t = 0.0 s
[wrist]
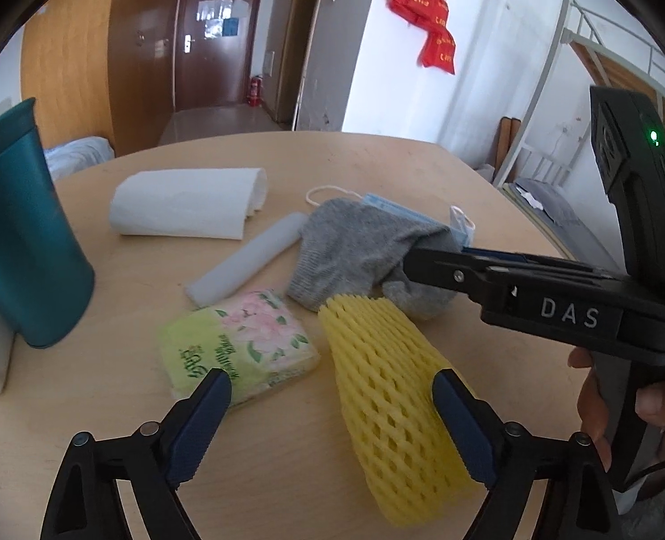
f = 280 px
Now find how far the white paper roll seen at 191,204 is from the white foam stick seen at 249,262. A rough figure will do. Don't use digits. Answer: sixty-three millimetres
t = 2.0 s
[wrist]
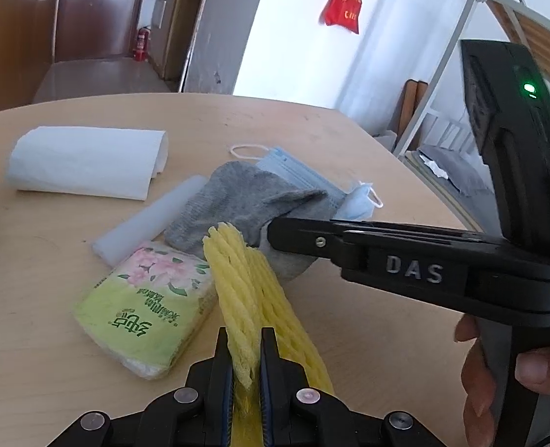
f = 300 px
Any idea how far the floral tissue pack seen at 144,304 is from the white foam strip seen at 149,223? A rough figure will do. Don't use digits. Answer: sixty-nine millimetres
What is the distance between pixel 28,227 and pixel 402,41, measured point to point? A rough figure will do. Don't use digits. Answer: two thousand two hundred eighty-four millimetres
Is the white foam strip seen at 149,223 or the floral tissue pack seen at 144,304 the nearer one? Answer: the floral tissue pack
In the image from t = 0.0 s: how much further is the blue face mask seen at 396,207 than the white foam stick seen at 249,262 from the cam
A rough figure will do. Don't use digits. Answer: thirty millimetres
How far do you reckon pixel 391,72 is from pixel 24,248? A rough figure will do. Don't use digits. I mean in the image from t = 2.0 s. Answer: two thousand three hundred six millimetres
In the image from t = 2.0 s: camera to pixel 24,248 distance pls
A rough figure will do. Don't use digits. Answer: one hundred forty-five millimetres
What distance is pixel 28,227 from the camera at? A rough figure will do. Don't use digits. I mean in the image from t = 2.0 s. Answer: one hundred fifty-seven millimetres
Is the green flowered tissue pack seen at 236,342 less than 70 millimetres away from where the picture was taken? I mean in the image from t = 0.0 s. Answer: no
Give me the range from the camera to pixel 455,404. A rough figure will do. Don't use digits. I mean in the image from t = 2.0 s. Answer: one hundred sixty-two millimetres
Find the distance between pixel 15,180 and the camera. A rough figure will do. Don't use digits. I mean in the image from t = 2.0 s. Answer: one hundred sixty-three millimetres
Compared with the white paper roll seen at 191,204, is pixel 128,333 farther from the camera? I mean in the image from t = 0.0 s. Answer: no
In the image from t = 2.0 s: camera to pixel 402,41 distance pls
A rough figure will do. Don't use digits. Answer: one thousand seven hundred eight millimetres
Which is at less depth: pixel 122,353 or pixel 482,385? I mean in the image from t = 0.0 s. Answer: pixel 122,353
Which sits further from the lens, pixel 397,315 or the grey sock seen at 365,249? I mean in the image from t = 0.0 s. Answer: the grey sock seen at 365,249
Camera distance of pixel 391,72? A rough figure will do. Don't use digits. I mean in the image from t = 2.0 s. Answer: one thousand eight hundred eighty-eight millimetres
